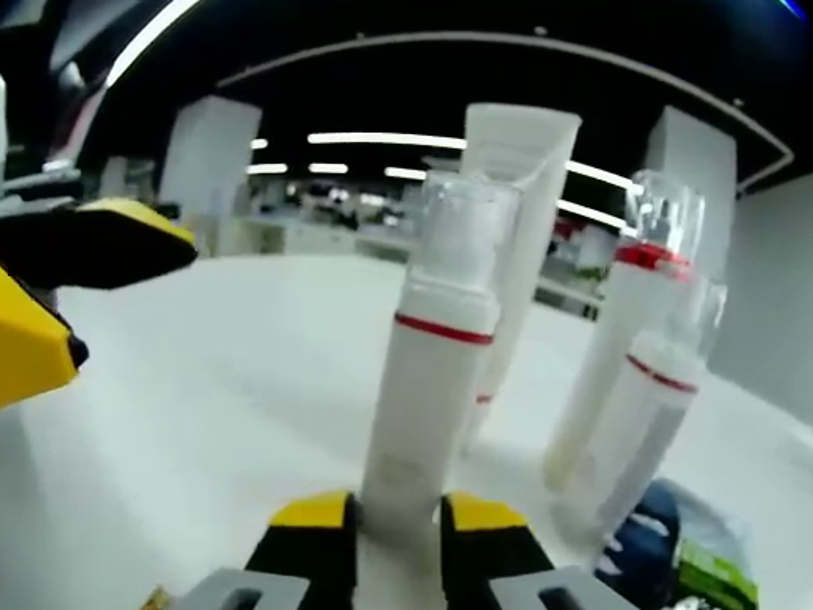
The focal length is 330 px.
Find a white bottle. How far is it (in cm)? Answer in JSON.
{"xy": [447, 315], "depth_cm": 8.5}
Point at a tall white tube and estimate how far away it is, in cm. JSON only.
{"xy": [520, 147], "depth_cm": 13.1}
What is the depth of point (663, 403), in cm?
8.9
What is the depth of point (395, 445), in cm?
10.0
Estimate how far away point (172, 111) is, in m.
2.890
